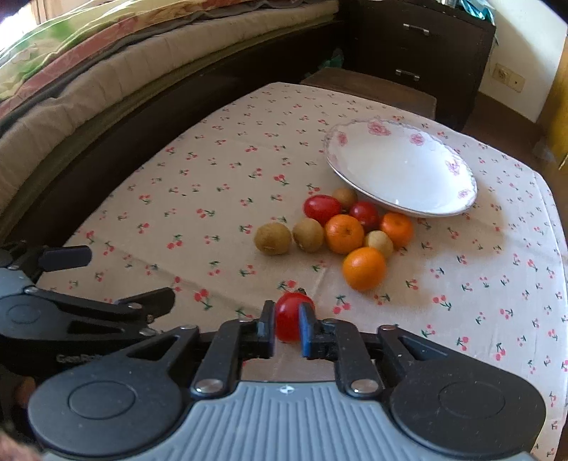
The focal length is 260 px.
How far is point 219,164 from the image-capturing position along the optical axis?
0.299 m

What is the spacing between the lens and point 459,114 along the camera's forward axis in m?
0.762

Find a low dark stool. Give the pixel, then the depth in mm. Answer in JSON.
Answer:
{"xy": [369, 89], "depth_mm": 455}

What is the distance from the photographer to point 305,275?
218 mm

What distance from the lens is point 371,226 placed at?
0.229 meters

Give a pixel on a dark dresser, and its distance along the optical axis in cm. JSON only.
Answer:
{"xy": [419, 46], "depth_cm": 64.5}

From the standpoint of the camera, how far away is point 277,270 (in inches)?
8.71

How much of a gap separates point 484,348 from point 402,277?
105 mm

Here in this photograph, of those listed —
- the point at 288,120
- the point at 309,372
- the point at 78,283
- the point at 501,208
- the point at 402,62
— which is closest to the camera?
the point at 309,372

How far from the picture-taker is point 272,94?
427 mm

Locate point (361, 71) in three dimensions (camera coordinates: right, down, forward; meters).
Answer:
(0.290, -0.679, 0.833)

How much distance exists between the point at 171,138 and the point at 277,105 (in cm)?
18.0

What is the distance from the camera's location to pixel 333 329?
0.098 metres

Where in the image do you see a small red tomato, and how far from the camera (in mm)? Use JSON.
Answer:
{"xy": [289, 316], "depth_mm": 150}

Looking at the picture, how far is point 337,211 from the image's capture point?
0.233 metres

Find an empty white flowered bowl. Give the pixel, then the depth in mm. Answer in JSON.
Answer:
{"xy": [401, 170], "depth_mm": 291}

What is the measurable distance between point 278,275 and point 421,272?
0.130 meters

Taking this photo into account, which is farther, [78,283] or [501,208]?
[501,208]

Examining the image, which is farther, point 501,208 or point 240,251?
point 501,208

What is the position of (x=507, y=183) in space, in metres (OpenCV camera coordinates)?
(0.340, -0.097, 0.293)

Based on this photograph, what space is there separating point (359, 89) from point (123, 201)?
1.531ft
